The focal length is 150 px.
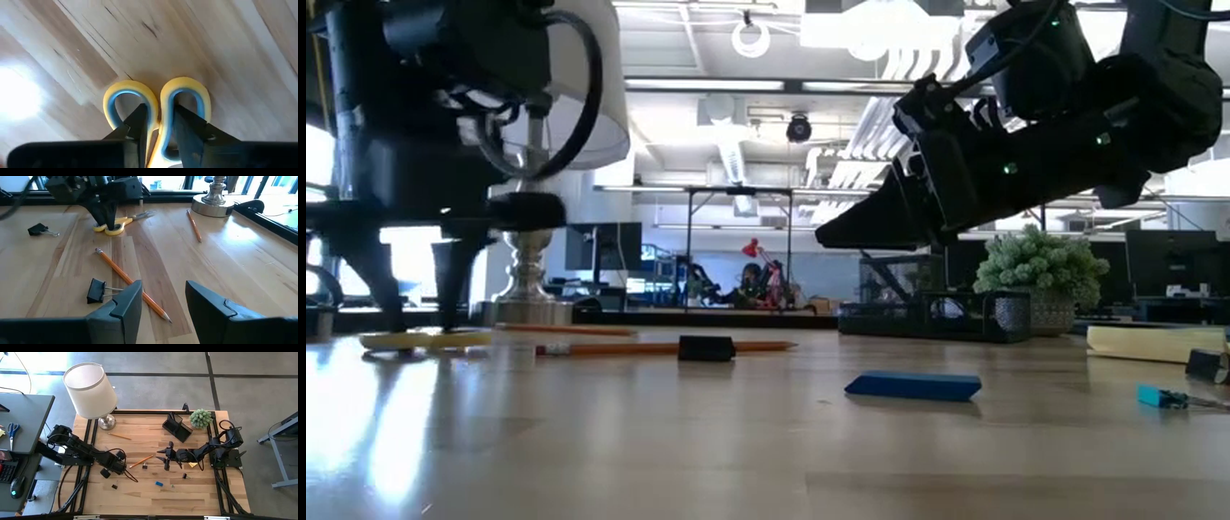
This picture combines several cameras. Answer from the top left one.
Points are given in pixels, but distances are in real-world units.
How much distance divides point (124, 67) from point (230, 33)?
70 millimetres

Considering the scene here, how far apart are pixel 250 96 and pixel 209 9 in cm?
6.1

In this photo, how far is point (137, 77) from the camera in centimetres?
10.7

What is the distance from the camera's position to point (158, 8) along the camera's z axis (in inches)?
3.52

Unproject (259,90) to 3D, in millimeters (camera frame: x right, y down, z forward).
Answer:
(70, 4, 95)

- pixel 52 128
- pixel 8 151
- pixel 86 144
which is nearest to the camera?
pixel 86 144

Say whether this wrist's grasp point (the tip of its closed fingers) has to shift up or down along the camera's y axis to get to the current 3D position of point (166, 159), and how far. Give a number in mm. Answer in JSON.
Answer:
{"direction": "down", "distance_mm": 37}

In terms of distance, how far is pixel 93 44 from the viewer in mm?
104

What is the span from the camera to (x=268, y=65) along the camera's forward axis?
90 mm

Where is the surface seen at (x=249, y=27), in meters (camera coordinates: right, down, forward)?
(0.056, -0.033, 0.085)

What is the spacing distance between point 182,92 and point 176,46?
0.031 meters

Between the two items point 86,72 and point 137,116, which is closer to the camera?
point 137,116

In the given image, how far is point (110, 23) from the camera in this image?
9.7 cm

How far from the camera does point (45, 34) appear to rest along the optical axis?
108mm

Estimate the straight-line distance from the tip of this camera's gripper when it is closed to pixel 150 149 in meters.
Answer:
0.035

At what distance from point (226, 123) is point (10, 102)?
185 millimetres

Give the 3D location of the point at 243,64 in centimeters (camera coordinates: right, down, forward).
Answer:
(5.7, -1.3, 9.2)

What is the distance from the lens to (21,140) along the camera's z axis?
6.04 inches

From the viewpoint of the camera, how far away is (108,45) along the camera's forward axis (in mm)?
103

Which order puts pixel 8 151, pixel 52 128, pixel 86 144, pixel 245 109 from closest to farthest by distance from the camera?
pixel 86 144 < pixel 245 109 < pixel 52 128 < pixel 8 151

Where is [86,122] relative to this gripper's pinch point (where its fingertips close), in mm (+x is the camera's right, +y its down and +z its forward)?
(-65, 13, 20)

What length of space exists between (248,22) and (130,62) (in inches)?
2.92

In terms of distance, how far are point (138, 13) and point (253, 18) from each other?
0.066 m

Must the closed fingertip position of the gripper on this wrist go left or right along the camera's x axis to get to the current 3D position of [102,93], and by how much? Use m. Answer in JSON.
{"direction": "left", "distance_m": 0.047}

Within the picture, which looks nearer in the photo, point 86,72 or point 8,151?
point 86,72

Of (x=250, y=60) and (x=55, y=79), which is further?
(x=55, y=79)

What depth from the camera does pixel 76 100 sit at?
4.86 inches
